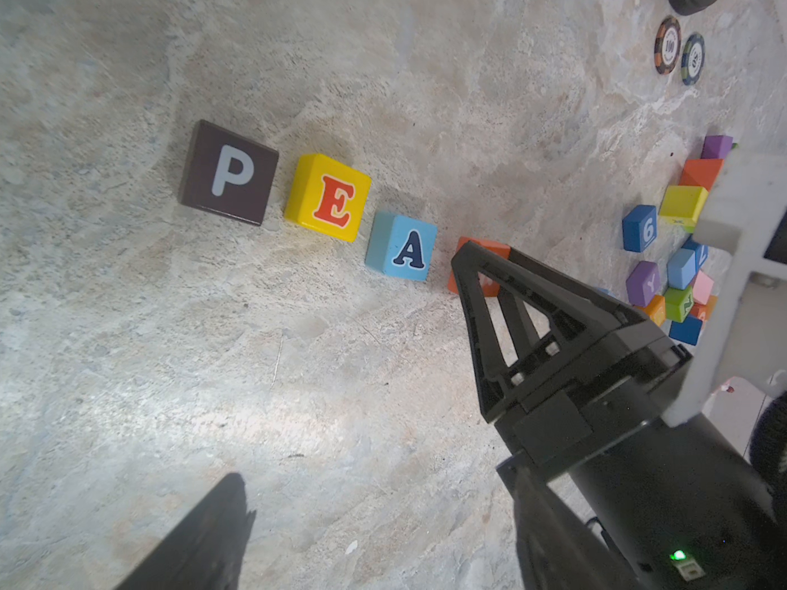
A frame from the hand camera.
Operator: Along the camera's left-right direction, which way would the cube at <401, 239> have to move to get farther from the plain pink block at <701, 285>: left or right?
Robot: left
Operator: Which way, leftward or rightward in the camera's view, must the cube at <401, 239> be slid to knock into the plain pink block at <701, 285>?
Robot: rightward
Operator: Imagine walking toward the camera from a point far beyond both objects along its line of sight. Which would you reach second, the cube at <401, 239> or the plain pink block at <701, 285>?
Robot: the cube
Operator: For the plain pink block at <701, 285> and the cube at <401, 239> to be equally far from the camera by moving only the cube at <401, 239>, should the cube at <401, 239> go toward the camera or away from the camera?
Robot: away from the camera
